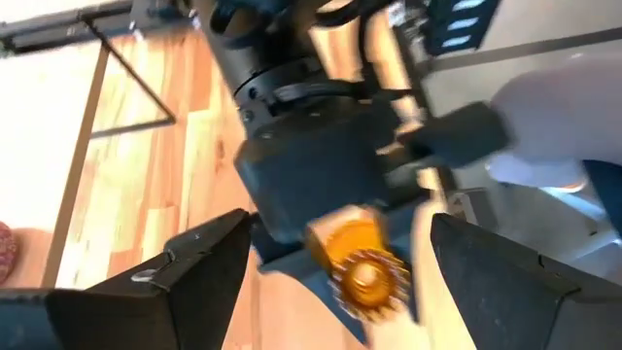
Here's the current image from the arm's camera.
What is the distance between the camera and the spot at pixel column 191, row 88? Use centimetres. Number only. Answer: 48.1
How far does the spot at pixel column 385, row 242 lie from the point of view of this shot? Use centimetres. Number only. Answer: 17.1
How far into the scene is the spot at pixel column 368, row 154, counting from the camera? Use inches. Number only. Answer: 4.3
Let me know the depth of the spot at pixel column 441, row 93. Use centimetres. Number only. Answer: 143.6
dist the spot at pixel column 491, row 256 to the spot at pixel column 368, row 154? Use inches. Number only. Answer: 2.0
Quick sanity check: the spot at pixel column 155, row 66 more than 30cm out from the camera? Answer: Yes.
